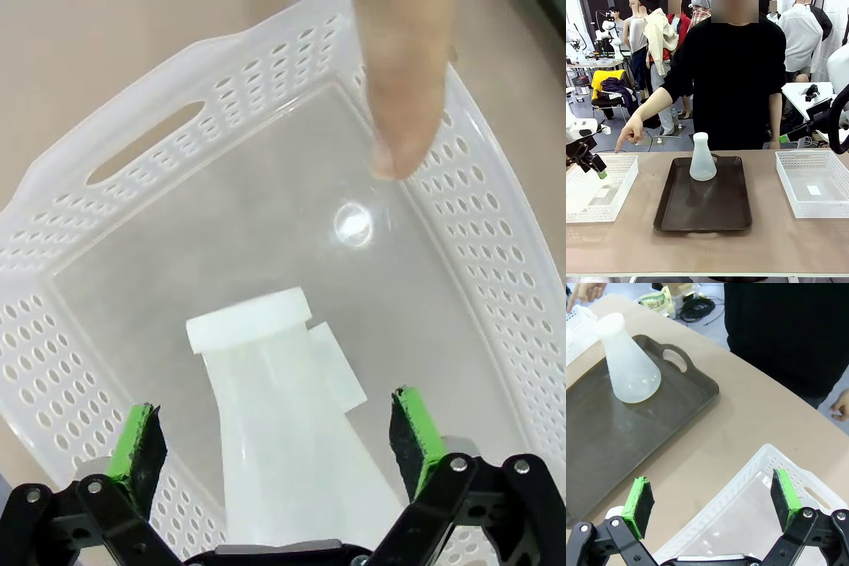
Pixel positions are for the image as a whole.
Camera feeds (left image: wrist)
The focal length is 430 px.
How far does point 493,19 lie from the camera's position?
199 mm

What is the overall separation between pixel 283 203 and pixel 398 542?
0.16 meters

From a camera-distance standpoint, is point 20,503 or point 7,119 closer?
point 20,503

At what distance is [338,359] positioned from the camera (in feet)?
0.72

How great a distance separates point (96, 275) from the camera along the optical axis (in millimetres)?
205

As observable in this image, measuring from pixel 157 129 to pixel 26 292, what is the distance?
0.341 feet

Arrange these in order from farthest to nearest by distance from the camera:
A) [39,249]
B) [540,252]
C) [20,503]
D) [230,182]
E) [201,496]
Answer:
[201,496] > [230,182] > [39,249] > [540,252] > [20,503]

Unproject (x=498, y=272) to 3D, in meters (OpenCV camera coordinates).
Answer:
(0.096, -0.005, 0.175)

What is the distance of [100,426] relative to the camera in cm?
18.6

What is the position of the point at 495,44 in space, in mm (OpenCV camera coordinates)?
(125, -138, 201)

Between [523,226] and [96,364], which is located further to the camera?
[96,364]

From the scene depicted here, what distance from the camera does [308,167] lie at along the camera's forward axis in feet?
0.67

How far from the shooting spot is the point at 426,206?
204 mm

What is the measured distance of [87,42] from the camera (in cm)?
18.8

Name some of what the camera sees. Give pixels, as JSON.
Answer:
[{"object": "flask", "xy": [276, 390]}]

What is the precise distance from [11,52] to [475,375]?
0.33 meters

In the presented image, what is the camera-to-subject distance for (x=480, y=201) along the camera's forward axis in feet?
0.51

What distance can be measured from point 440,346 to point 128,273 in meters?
0.17
